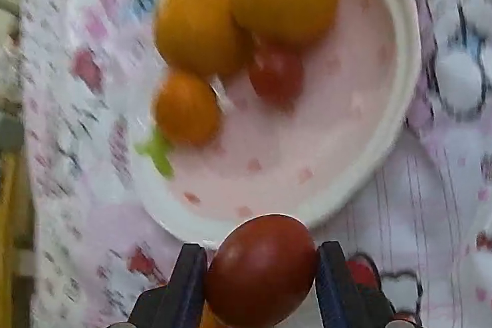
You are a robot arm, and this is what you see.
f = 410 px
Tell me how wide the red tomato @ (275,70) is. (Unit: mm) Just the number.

31

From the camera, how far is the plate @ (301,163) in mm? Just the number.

218

